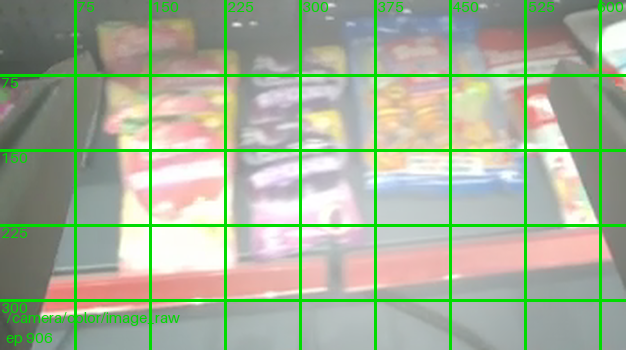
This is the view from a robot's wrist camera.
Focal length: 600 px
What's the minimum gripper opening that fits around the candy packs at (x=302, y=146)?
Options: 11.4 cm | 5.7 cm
11.4 cm
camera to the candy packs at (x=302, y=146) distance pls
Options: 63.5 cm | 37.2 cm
63.5 cm
